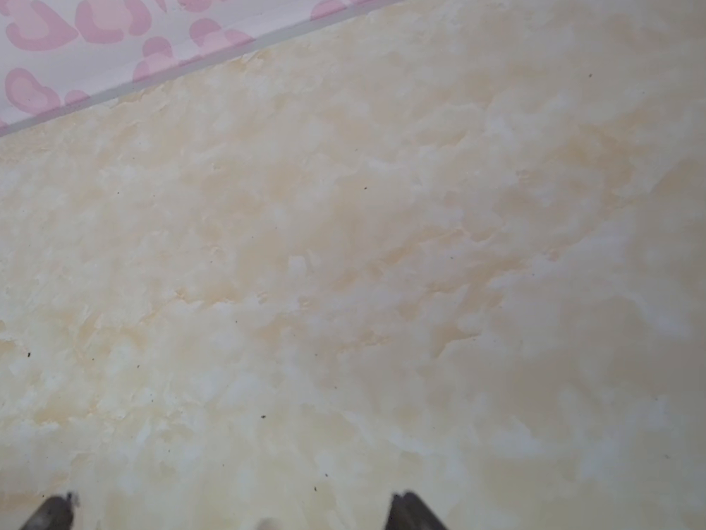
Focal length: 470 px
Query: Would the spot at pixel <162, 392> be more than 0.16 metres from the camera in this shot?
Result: Yes
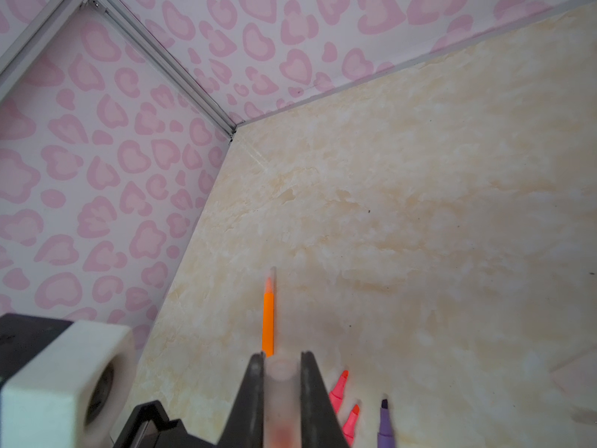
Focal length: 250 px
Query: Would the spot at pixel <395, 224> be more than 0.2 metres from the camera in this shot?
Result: Yes
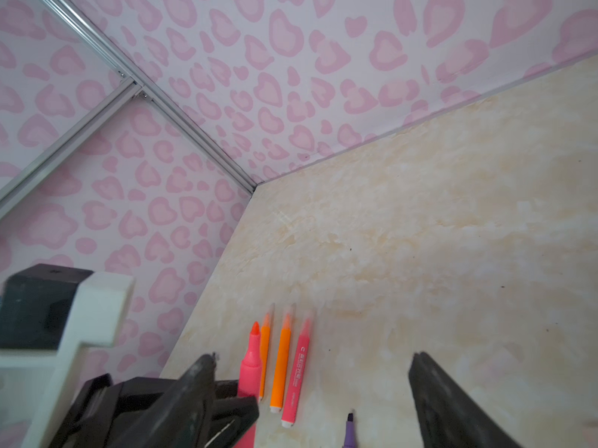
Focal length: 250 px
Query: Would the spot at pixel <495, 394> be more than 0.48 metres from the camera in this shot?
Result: No
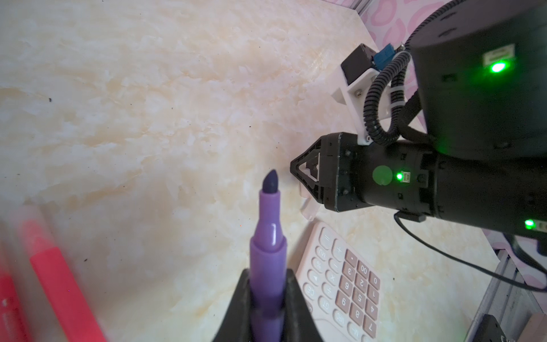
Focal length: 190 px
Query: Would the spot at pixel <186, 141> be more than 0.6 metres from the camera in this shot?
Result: No
